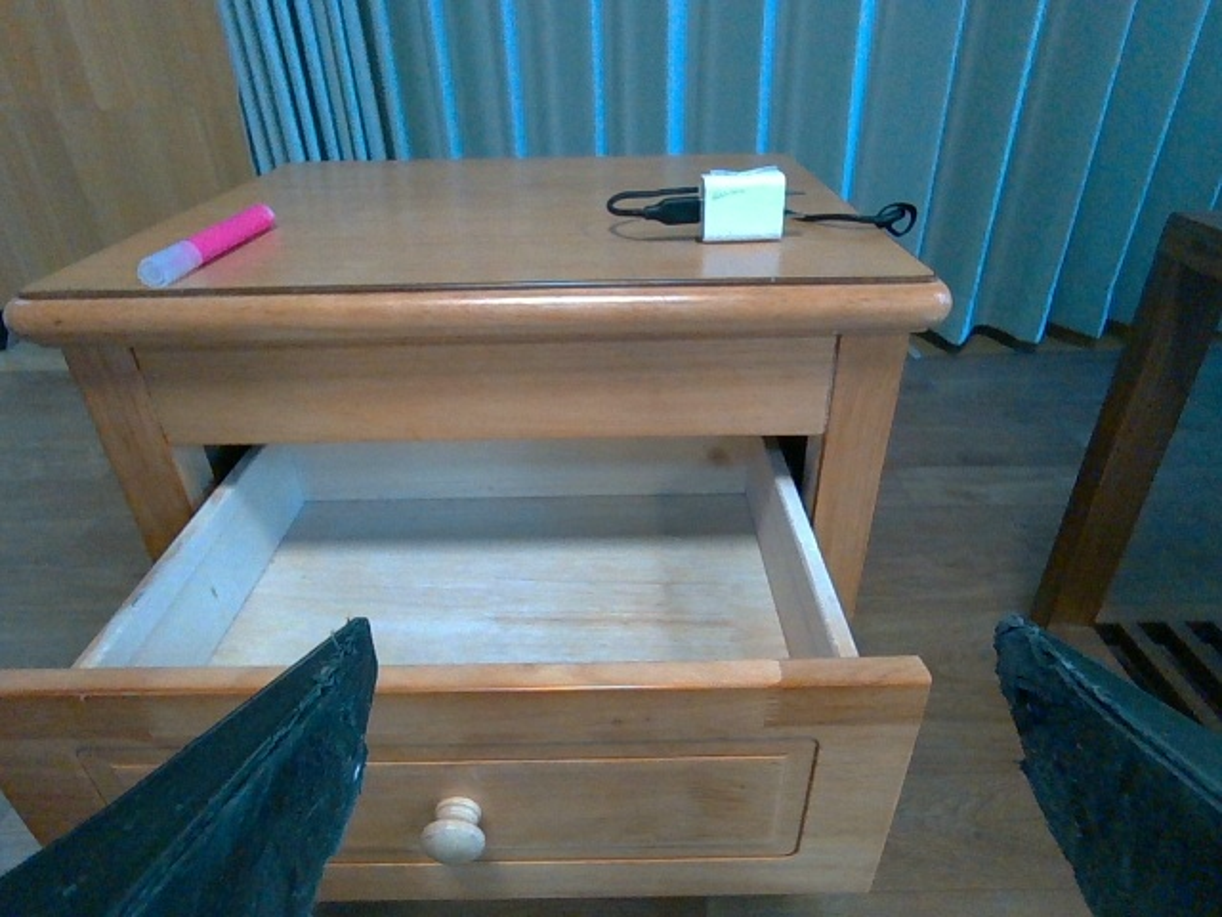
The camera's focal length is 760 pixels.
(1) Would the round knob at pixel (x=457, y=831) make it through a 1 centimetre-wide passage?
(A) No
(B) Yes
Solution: A
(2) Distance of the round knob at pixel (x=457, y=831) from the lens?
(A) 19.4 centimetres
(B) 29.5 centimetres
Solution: B
